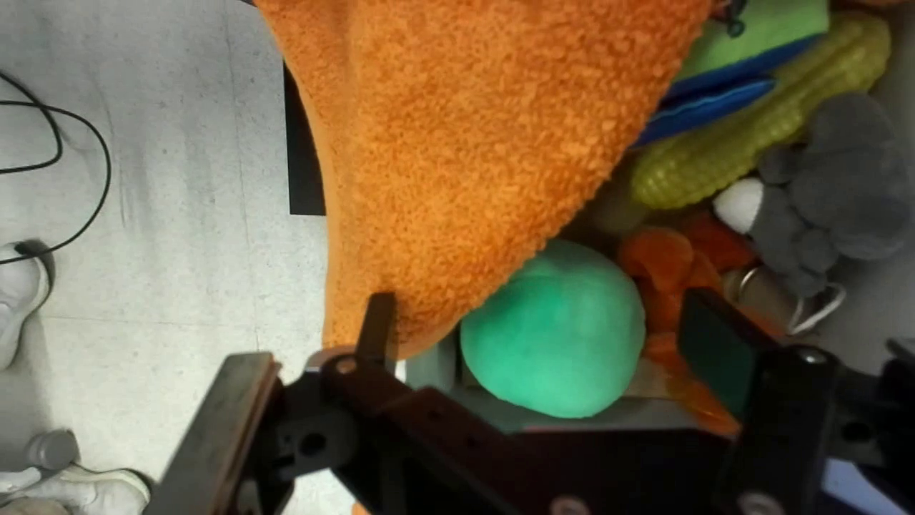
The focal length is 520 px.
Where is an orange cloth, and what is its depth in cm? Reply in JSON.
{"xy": [485, 143], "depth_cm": 13.5}
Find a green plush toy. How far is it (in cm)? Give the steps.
Pixel: (555, 328)
Edge pixels: (496, 397), (630, 279)
Size in pixels = √((630 − 496)² + (397 − 279)²) = 179 px
True size ≈ 6.5 cm
Distance = focal length × true size ÷ size in pixels = 520 × 6.5 ÷ 179 = 18.9 cm
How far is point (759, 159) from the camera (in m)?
0.183
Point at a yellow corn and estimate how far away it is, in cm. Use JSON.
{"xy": [757, 135], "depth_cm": 18.0}
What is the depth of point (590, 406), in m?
0.184
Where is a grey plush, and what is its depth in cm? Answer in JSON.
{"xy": [851, 179], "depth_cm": 16.1}
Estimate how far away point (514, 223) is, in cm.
13.6
